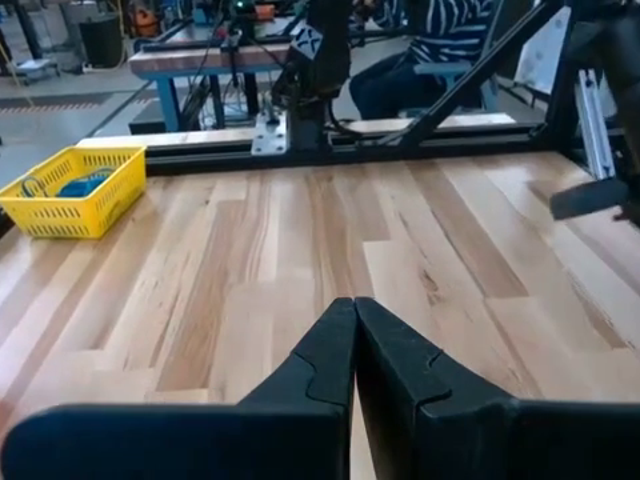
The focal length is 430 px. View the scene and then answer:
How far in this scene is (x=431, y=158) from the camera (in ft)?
2.044

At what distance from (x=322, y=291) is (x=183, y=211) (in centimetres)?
23.0

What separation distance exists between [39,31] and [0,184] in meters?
3.432

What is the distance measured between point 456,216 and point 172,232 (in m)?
0.319

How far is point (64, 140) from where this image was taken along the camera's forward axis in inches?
130.39

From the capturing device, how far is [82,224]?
46.1 centimetres

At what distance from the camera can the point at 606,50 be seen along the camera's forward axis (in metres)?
0.320

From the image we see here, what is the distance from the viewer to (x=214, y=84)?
8.719ft

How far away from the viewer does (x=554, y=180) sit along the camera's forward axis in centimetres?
54.7

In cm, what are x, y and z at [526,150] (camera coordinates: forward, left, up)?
(62.7, -29.9, 13.1)

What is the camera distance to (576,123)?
1.972 feet

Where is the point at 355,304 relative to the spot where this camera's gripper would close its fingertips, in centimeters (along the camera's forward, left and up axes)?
(-0.9, 0.1, 0.5)

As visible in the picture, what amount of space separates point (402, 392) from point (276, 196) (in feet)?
1.614

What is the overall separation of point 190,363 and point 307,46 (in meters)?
0.408

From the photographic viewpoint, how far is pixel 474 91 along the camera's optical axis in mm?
580

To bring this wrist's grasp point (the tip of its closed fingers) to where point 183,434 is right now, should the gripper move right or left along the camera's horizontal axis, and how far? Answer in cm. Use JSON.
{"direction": "left", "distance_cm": 2.1}

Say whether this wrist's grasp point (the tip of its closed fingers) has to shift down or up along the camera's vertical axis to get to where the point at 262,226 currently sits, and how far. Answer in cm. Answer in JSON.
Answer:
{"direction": "up", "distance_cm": 3.6}

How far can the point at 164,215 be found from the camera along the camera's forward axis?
0.518 m

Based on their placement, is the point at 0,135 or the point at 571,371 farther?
the point at 0,135

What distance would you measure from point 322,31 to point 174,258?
1.051 feet

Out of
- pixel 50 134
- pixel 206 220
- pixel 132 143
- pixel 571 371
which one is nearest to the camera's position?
pixel 571 371

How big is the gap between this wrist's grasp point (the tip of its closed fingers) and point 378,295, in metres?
0.273

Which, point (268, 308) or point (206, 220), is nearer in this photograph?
point (268, 308)

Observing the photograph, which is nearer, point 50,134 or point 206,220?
point 206,220

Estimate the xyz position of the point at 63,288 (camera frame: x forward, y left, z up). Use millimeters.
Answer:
(405, 244, -46)

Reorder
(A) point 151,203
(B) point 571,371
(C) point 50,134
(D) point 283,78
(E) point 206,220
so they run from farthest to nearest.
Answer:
(C) point 50,134, (D) point 283,78, (A) point 151,203, (E) point 206,220, (B) point 571,371

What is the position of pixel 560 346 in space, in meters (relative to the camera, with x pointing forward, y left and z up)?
(0.320, -0.179, -0.079)
